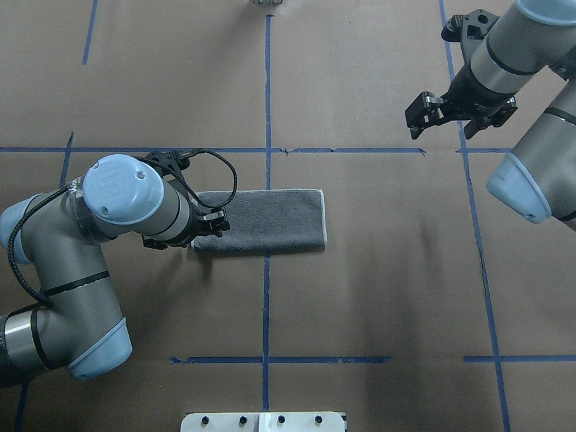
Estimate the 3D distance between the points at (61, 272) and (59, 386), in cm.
34.8
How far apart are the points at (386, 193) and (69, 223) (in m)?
0.577
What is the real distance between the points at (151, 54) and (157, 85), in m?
0.089
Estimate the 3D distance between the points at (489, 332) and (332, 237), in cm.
31.8
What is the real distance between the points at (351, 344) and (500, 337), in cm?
26.0
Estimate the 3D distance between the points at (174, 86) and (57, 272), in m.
0.553
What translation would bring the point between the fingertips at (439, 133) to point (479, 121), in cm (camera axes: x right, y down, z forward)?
3.3, -0.7, -6.9
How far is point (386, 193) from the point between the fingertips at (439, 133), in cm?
17.5
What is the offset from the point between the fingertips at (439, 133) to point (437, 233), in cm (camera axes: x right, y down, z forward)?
3.7, 17.2, 11.4
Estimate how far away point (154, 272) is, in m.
0.806
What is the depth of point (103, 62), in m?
0.969
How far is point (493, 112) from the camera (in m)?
0.601
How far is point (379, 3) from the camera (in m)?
1.031
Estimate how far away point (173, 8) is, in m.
1.025
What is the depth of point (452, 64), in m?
0.975
